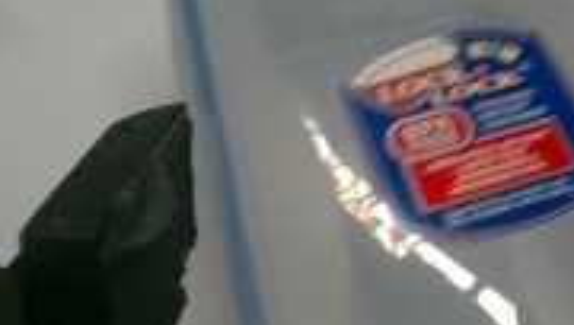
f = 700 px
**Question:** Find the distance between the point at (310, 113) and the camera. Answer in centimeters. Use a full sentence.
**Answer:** The distance from the camera to the point at (310, 113) is 16.8 centimeters.

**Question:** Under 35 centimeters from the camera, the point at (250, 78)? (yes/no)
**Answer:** yes

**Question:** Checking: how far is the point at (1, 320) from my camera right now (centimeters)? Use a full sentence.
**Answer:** The depth of the point at (1, 320) is 6.6 centimeters.

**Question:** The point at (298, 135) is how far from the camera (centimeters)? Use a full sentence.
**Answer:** From the viewpoint of this photo, the point at (298, 135) is 16.7 centimeters away.

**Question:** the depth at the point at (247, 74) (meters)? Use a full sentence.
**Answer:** The point at (247, 74) sits 0.176 meters from the camera.

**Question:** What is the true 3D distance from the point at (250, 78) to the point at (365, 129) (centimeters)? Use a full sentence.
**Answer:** The point at (365, 129) lies at a distance from the point at (250, 78) of about 3.3 centimeters.

